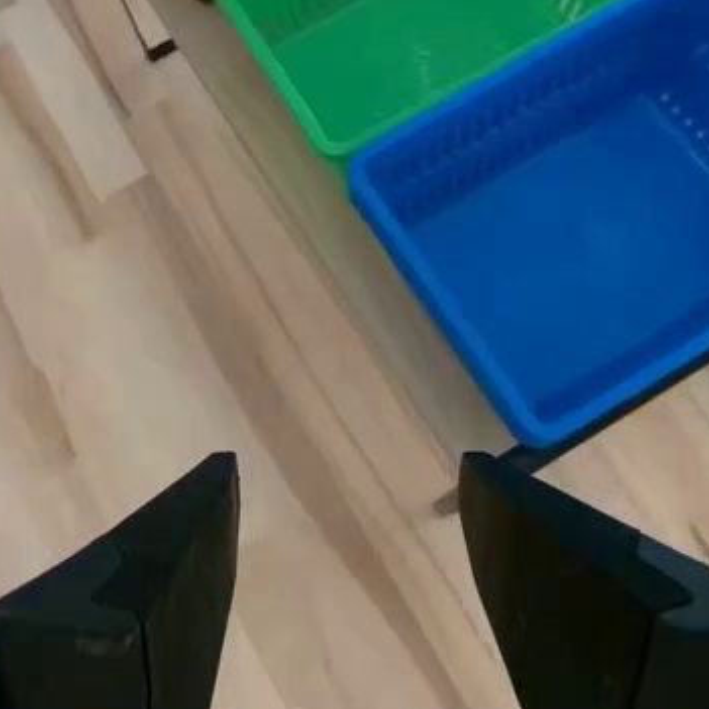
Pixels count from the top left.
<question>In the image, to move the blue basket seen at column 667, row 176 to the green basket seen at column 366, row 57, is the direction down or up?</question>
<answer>up</answer>
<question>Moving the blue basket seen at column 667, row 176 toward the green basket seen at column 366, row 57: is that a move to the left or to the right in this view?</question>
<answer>left</answer>
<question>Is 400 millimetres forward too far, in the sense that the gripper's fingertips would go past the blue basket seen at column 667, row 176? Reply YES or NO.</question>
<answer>YES</answer>
